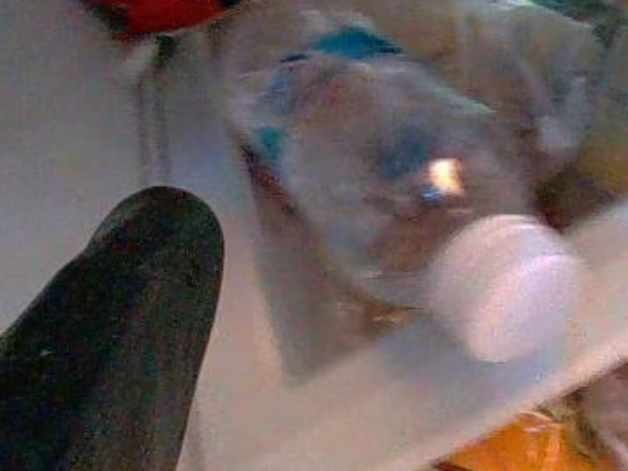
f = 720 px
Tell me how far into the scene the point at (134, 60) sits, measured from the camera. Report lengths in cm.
30.7 centimeters.
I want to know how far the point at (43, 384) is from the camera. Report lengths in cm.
6.6 centimeters.
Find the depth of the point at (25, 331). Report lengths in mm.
72 millimeters.
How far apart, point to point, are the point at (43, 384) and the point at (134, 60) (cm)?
26.1 centimeters.
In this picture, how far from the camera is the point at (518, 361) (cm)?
15.2 centimeters.
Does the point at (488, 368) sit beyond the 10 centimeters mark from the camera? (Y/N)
Y.
